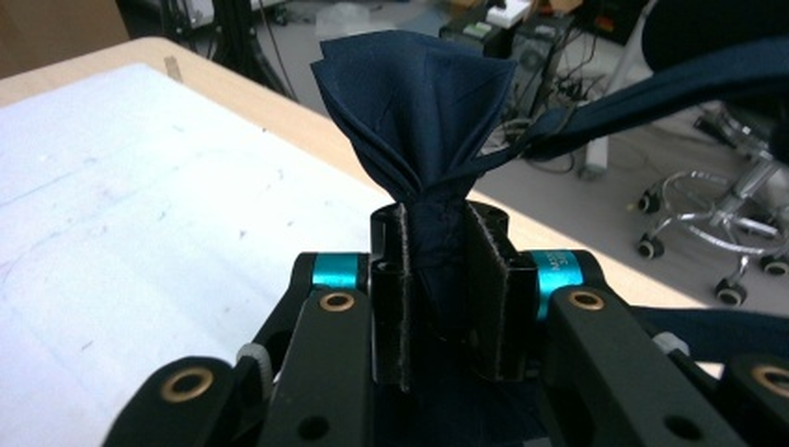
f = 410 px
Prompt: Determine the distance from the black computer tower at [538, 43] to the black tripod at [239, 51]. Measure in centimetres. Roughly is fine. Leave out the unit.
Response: 100

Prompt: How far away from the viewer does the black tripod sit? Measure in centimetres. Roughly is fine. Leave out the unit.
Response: 117

